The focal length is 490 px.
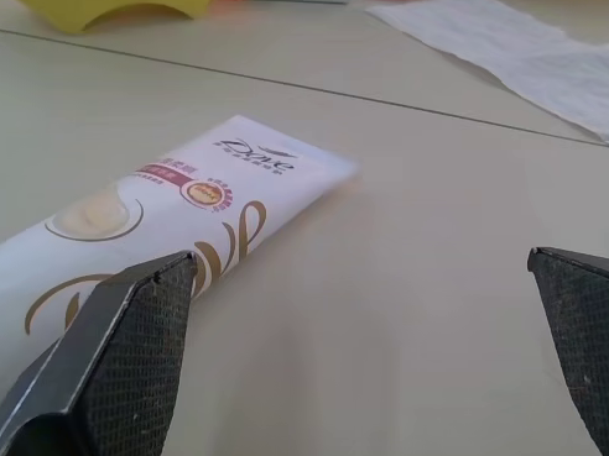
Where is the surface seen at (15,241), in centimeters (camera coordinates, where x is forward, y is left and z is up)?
(13.2, 7.7, -0.4)

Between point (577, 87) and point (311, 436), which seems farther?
point (577, 87)

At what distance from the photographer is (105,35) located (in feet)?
0.915

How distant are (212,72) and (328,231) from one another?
135 mm

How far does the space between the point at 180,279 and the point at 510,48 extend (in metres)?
0.324

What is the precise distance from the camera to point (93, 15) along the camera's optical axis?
0.841 feet

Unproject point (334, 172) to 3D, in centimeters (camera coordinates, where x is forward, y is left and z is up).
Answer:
(18.4, -1.2, 2.1)

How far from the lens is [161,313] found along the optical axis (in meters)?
0.082

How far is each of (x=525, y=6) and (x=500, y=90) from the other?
0.156m

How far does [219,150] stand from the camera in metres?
0.173

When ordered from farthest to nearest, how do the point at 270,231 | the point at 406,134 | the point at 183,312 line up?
1. the point at 406,134
2. the point at 270,231
3. the point at 183,312

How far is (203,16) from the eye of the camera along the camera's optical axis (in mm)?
311

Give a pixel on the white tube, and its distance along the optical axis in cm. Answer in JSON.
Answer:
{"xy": [112, 261], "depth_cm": 12.0}

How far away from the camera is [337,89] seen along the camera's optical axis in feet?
0.890

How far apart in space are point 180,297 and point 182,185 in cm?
6.8

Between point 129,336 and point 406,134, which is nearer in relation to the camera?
point 129,336

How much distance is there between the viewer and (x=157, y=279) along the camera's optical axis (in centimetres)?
8.4

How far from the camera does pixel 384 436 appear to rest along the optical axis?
12.3 cm
